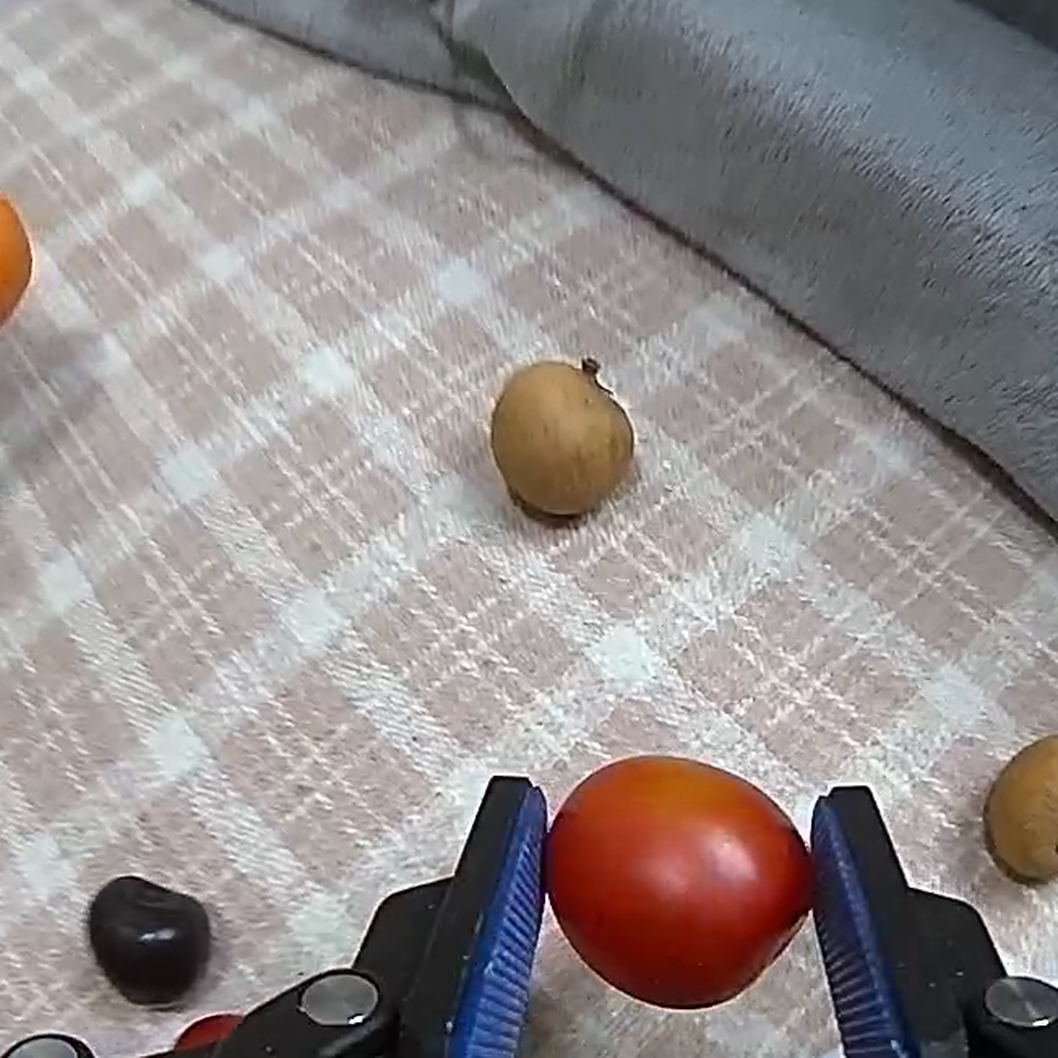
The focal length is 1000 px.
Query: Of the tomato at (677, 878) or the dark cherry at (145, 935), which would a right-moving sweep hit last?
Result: the tomato
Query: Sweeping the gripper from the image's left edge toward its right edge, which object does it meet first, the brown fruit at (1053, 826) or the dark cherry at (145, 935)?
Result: the dark cherry
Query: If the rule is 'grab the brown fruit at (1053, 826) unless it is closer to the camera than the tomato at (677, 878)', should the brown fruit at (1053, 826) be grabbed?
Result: yes
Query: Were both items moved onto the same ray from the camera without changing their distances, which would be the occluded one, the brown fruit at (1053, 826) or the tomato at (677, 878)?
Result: the brown fruit
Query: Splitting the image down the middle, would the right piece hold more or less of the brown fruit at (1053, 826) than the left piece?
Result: more
